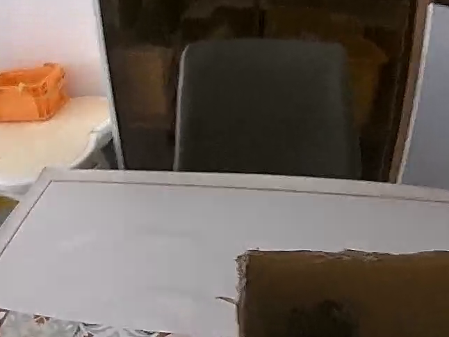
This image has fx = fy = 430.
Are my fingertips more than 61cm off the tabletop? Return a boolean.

False.

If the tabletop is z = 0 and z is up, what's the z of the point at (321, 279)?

13.0cm.

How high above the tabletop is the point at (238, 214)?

0.0cm.

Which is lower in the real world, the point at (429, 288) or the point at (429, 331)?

The point at (429, 331).

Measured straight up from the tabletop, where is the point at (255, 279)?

13.0cm.

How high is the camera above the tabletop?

35.9cm.

